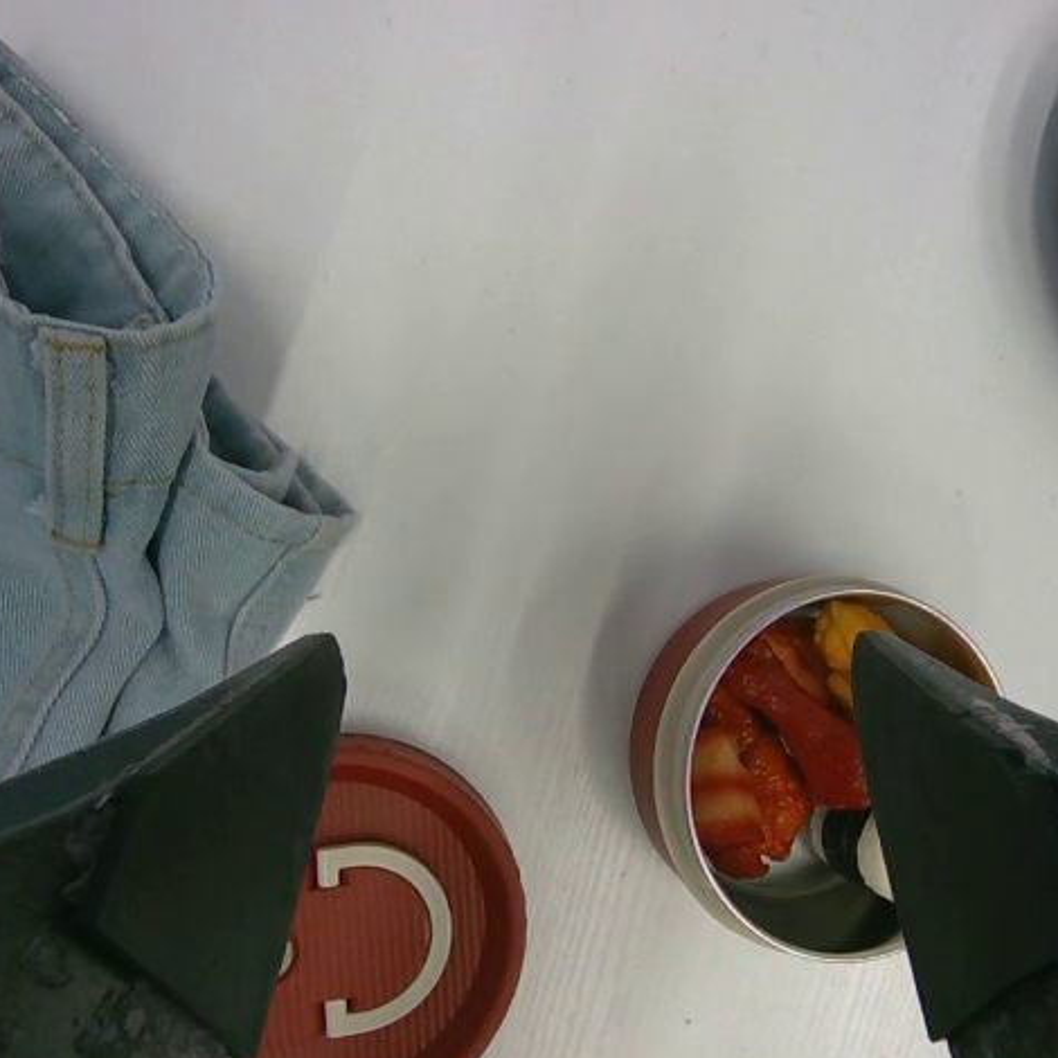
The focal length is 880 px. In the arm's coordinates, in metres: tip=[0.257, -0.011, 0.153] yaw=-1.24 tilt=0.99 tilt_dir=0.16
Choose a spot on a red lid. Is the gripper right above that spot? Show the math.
Red lid: pixel (408, 933)
Where the gripper would land: (488, 635)
Gap right in the image ≈ -0.025 m
Gap up in the image ≈ -0.088 m
Image right, in the arm's axes = (cos(yaw), sin(yaw)) = (cos(-1.24), sin(-1.24)) = (0.325, -0.946)
Image up, in the arm's axes = (-sin(yaw), cos(yaw)) = (0.946, 0.325)
Move = gap right * image right + gap up * image up = -0.025 * (0.325, -0.946) + (-0.088) * (0.946, 0.325) = (-0.091, -0.005) m
Goal = tip + move = (0.257, -0.011) + (-0.091, -0.005) = (0.166, -0.016) m
Distance to move = sqrt((-0.091)^2 + (-0.005)^2) = 0.091 m
Lined up (within 0.02 m)? 0.091 >= 0.02, so no
